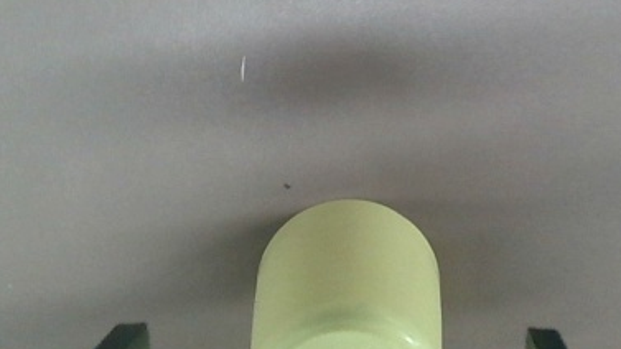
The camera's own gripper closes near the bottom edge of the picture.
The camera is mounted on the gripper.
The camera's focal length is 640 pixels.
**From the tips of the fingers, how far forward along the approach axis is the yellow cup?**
Roughly 25 millimeters ahead of the tips.

